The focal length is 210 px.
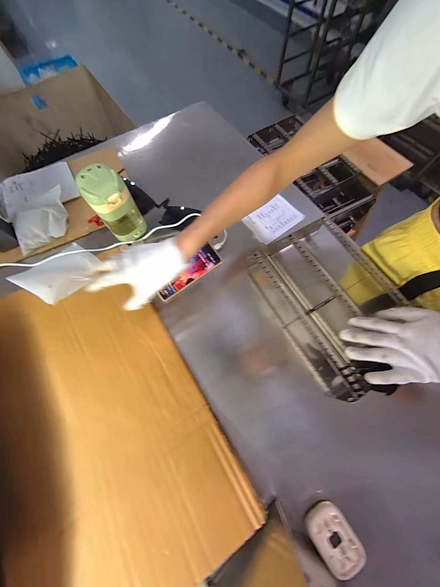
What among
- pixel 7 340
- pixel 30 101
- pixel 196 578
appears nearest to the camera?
pixel 196 578

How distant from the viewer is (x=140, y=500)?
319 mm

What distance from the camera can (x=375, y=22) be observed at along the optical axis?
1.596 meters

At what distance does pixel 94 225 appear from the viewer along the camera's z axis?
0.523 m

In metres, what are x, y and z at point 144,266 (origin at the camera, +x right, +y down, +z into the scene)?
(-0.114, -0.040, 0.313)

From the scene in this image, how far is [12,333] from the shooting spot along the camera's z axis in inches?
16.43

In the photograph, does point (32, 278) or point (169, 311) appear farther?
point (169, 311)

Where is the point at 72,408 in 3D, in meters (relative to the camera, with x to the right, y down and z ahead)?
(-0.263, 0.205, 0.369)

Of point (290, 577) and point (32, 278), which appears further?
point (32, 278)

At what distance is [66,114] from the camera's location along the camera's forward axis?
1254mm

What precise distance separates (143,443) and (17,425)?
8.52 inches

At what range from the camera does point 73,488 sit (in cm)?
32.6

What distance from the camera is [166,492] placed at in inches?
12.65

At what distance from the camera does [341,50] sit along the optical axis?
1.635 m

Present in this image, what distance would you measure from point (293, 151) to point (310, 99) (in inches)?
86.64

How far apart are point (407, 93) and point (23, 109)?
1774 millimetres

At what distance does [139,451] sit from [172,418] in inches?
2.74

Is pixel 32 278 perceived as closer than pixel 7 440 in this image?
No

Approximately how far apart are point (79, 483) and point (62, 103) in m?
1.806

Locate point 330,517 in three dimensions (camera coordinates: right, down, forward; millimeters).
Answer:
(163, 330, 305)

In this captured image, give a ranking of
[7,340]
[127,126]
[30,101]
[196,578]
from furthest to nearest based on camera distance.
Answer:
1. [127,126]
2. [30,101]
3. [7,340]
4. [196,578]

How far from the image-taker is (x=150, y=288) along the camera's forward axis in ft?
1.069

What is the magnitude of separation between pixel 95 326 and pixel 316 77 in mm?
2509
